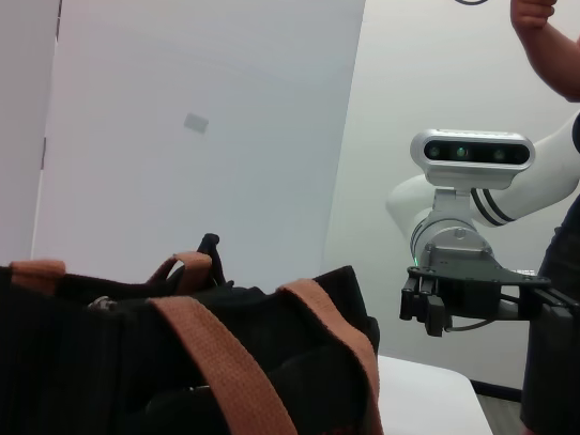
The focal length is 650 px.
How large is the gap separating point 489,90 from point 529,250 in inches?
25.62

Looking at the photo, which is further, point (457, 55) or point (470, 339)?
point (470, 339)

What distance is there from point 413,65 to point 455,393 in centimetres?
183.0

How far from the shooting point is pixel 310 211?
3.009ft

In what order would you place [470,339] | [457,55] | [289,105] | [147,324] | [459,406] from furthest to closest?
[470,339], [457,55], [289,105], [459,406], [147,324]

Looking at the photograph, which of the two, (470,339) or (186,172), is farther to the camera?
(470,339)

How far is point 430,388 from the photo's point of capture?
77.2 centimetres

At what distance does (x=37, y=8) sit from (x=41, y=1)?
10 mm

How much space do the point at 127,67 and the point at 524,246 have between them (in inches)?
80.47

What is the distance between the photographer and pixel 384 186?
251.3 centimetres

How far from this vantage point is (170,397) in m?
0.235

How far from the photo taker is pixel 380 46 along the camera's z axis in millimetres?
2400

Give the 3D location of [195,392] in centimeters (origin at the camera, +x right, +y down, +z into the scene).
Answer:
(-3.5, 6.5, 24.2)

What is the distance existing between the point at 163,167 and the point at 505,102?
182.8 centimetres

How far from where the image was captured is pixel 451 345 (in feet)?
8.744

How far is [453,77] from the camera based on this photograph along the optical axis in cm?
241.1

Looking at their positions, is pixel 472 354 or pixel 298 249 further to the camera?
pixel 472 354

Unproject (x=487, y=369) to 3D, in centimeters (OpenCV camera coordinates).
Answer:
(80.1, 61.8, 267.4)

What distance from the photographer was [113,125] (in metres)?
0.911

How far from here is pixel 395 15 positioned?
2.383m

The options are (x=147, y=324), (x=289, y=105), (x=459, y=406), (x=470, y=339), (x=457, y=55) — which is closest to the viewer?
(x=147, y=324)

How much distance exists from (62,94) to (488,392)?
2.312m

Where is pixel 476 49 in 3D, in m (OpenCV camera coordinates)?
(0.680, -0.614, 2.391)
